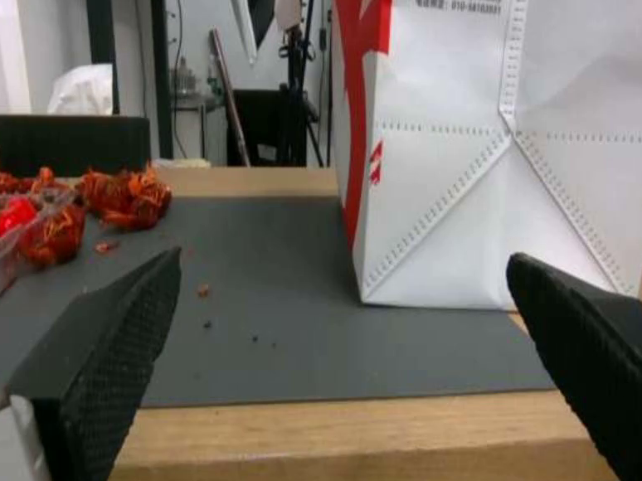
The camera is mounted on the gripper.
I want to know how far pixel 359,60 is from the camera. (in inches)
11.2 inches.
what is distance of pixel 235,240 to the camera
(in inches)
16.1 inches.
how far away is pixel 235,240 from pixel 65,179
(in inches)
16.9 inches.
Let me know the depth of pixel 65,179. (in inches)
25.9 inches.
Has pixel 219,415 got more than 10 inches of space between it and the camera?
No.
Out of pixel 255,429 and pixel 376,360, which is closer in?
Pixel 255,429.
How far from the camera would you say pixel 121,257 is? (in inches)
14.2 inches.
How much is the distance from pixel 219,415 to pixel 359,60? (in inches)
7.9 inches.
